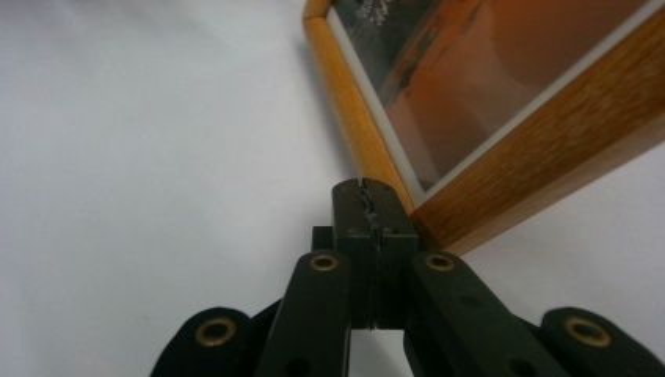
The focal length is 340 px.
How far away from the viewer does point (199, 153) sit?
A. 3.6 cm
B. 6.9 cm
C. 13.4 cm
C
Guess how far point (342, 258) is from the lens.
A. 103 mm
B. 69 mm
B
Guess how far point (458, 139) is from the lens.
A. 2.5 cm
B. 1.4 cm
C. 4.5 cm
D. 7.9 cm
D
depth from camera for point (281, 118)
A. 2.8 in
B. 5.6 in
B
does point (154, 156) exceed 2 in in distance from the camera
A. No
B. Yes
B
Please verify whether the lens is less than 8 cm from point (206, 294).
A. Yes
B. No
B
